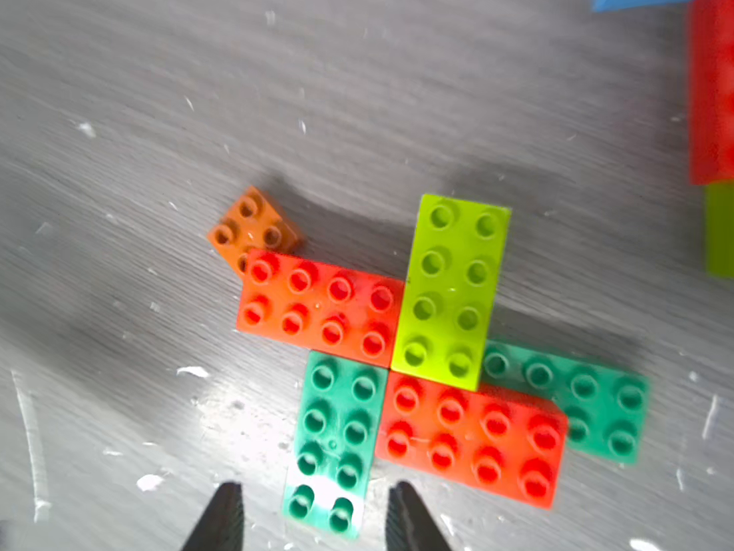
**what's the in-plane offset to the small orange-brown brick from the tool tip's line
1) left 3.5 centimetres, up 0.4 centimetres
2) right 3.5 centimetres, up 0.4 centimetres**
1

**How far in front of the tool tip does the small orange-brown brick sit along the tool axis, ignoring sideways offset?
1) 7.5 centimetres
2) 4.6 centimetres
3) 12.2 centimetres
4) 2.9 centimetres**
3

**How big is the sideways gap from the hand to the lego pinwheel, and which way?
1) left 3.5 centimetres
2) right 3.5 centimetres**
2

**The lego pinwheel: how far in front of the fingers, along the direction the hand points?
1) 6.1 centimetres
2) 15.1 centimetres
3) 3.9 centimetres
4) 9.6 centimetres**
1

